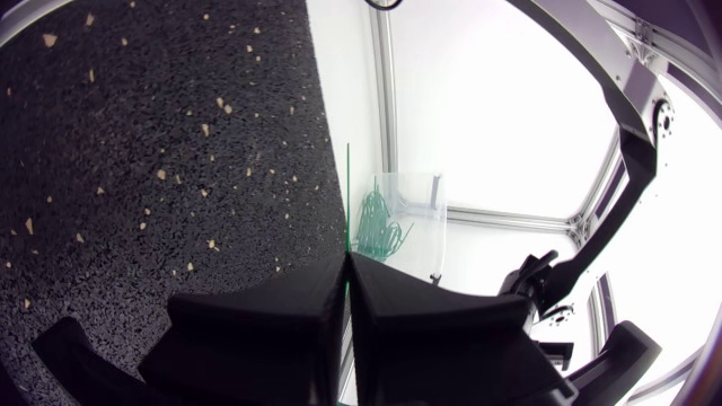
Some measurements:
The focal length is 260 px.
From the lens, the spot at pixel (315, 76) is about 25.2 cm away.
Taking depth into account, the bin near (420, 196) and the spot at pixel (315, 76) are 35.7 cm apart.
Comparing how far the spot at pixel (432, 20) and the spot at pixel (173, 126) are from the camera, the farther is the spot at pixel (432, 20).
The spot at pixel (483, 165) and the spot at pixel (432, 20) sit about 43.4 cm from each other.
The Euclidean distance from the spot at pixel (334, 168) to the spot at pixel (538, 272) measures 29.1 cm.
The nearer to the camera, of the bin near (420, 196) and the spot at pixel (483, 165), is the bin near (420, 196).
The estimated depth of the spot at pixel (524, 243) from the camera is 71.3 cm.
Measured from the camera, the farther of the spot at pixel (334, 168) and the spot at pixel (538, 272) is the spot at pixel (334, 168).
